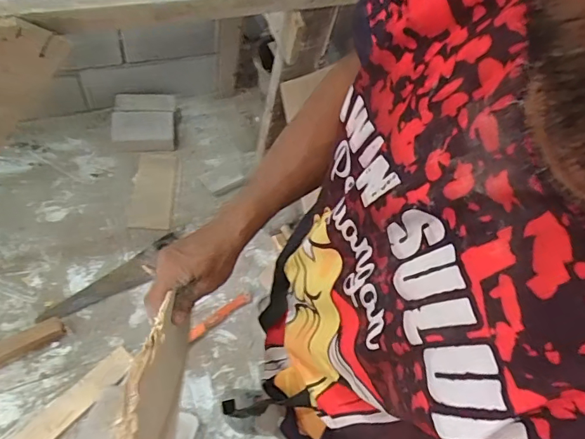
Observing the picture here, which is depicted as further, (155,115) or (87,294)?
(155,115)

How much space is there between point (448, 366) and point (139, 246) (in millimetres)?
1267

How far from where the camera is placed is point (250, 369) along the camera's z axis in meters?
1.264

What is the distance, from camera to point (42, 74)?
2.748 feet

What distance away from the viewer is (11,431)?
1.097 meters

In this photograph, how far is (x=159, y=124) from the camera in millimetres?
1538

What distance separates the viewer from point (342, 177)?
363 millimetres

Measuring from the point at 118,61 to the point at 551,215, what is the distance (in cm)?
146.1

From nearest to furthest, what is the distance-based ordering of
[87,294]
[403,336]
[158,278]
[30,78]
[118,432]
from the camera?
[403,336] → [118,432] → [158,278] → [30,78] → [87,294]

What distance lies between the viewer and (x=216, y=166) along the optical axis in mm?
1542

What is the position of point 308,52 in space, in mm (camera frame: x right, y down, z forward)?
(38, -395, 1088)

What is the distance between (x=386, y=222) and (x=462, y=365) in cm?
9.7

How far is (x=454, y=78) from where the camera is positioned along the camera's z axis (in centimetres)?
22.9

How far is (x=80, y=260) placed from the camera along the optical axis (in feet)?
4.388

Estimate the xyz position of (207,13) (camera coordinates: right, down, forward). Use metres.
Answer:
(-0.159, -0.386, 0.859)

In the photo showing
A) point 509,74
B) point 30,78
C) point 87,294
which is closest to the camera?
point 509,74

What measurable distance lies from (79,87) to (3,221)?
0.460 meters

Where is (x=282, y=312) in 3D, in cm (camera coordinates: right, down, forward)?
(-1.3, 11.9, 58.5)

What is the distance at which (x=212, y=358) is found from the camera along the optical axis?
1266mm

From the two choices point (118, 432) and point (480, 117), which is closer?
point (480, 117)

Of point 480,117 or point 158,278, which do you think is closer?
point 480,117

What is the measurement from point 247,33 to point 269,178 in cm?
131.4

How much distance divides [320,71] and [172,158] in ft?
2.006
